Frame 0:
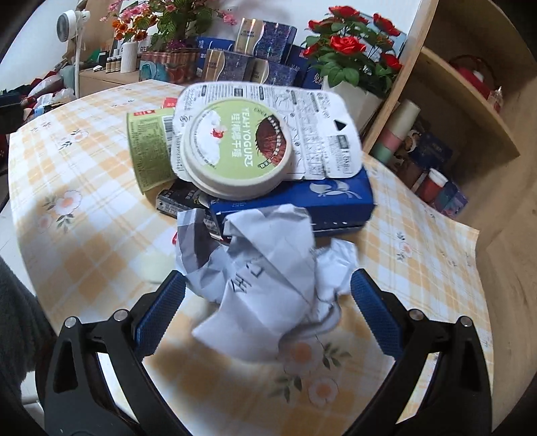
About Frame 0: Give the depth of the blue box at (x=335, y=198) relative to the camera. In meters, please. approximately 0.144 m
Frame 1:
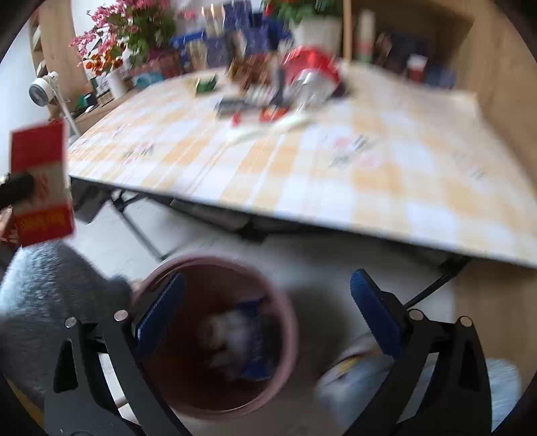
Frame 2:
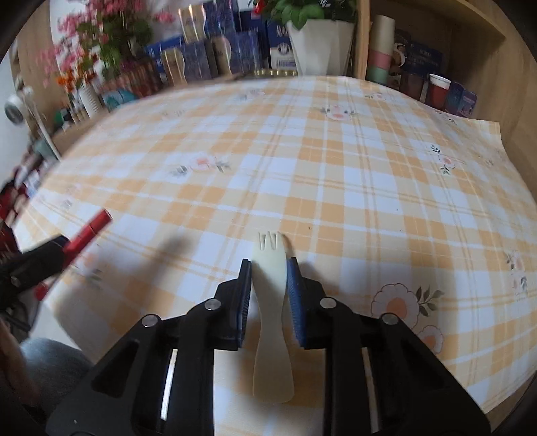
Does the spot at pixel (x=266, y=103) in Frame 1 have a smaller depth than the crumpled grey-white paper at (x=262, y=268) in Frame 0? no
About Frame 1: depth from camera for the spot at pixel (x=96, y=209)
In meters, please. approximately 0.907 m
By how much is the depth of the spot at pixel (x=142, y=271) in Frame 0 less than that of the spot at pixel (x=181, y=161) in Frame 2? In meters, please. 0.089 m
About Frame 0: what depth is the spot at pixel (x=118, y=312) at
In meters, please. approximately 0.062 m
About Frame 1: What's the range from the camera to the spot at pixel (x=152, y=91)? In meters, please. approximately 0.530 m
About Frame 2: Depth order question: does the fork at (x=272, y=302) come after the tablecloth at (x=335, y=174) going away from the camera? no
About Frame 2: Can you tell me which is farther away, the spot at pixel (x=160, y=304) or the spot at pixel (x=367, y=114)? the spot at pixel (x=367, y=114)
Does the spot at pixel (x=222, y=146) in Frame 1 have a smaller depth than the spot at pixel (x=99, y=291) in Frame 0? no
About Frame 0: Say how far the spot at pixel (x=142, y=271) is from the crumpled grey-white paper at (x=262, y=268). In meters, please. approximately 0.104 m
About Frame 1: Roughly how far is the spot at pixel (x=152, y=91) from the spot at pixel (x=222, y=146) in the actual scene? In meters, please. approximately 0.576 m
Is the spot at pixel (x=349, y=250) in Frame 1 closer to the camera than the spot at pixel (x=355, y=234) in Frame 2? no
